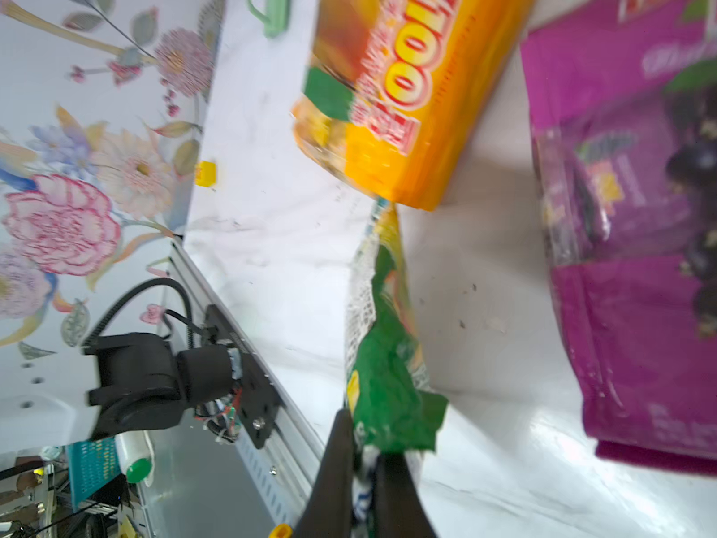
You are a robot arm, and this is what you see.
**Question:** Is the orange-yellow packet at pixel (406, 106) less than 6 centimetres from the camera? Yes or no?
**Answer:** no

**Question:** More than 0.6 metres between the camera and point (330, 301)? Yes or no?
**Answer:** no

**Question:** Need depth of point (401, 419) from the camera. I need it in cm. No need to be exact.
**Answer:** I'd say 8 centimetres.

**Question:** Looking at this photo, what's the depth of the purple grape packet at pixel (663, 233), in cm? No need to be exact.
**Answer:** Estimated at 9 centimetres.

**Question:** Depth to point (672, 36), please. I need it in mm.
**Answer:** Looks like 89 millimetres.

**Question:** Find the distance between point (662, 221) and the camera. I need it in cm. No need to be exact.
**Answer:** Somewhere near 9 centimetres.

